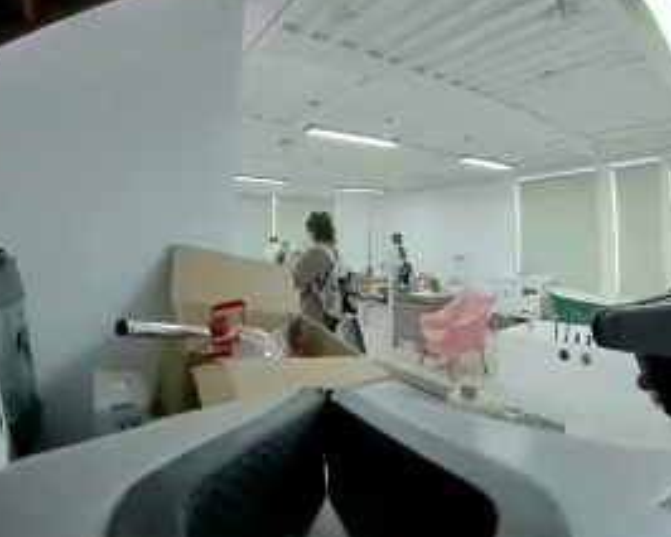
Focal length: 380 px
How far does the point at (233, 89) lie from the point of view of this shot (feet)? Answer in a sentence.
Along the camera's viewing axis, the point at (233, 89) is 5.3 ft out.

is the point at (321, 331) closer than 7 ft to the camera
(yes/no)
Yes.

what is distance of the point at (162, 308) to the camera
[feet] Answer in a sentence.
The camera depth at the point at (162, 308) is 5.1 ft.

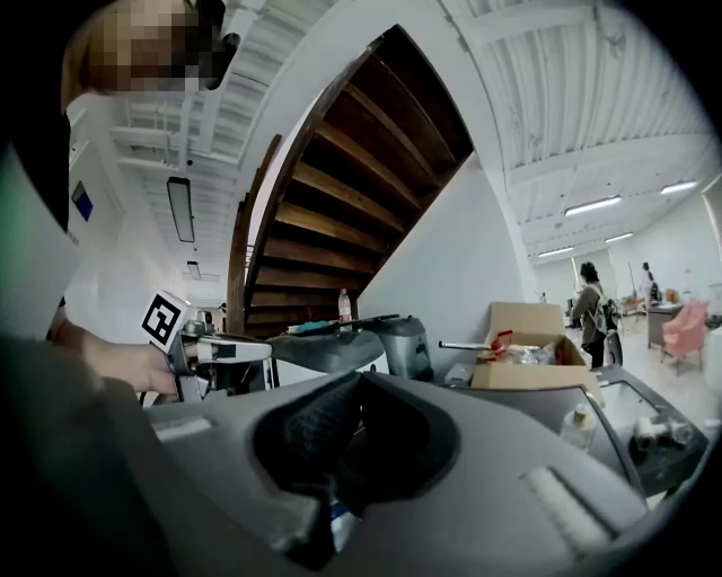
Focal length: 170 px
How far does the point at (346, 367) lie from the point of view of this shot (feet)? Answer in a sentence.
Along the camera's viewing axis, the point at (346, 367) is 1.9 ft out.

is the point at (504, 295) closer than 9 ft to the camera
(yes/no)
Yes.

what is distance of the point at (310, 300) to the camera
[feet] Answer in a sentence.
The camera depth at the point at (310, 300) is 6.1 ft.

